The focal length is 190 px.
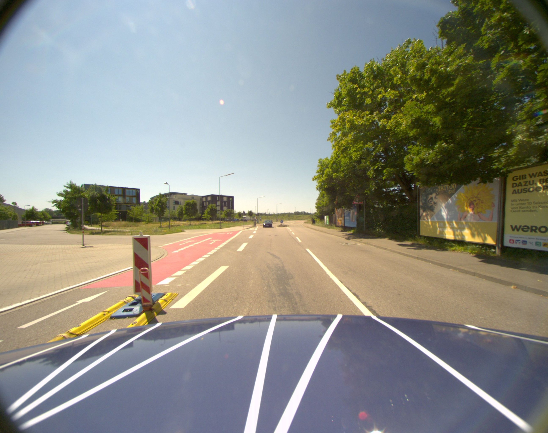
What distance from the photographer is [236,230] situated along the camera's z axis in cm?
2783

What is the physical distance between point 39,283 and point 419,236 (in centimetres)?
1535

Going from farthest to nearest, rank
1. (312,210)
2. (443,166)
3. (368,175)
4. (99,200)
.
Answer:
1. (312,210)
2. (99,200)
3. (368,175)
4. (443,166)

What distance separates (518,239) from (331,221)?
2338 cm

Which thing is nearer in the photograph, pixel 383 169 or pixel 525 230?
pixel 525 230

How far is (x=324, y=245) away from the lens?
11.9 meters

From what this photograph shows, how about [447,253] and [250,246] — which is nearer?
[447,253]

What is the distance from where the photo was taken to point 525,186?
6.11 m

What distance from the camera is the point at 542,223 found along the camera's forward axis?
5.68 meters

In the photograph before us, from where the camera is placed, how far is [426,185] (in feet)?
23.7

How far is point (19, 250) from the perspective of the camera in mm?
11973

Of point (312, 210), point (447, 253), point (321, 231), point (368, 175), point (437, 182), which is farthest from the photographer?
point (312, 210)

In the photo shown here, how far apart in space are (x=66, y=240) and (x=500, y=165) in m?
27.2

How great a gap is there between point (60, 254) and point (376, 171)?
18076 millimetres

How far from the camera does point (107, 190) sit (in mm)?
26577

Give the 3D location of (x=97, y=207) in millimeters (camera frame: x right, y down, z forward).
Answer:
(-23036, -1510, 24981)

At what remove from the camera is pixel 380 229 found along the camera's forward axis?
14.5 meters

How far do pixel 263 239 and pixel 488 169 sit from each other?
12298 mm

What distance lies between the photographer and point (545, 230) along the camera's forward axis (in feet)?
18.4

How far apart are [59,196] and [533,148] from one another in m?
55.9

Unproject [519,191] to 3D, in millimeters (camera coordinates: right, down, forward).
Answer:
(7966, -900, 6279)

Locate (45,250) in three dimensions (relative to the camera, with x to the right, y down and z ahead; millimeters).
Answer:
(-13954, 1947, 11678)

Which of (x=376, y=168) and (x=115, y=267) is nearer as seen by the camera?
(x=115, y=267)
